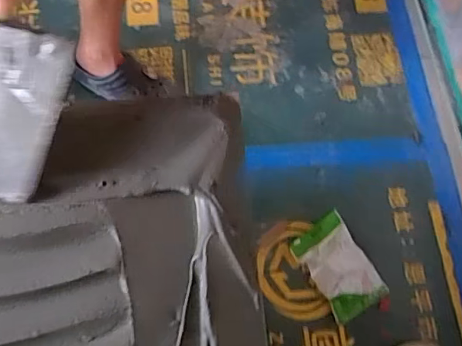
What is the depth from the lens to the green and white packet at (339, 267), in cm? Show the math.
Edges: (310, 226), (366, 309)
Real span across the view ~ 17.9 cm
Span in pixels = sqrt((366 - 310)**2 + (309 - 226)**2) = 100 px
Focal length ~ 470 px
Distance = focal length * real span / span in pixels = 470 * 17.9 / 100 = 84.1 cm
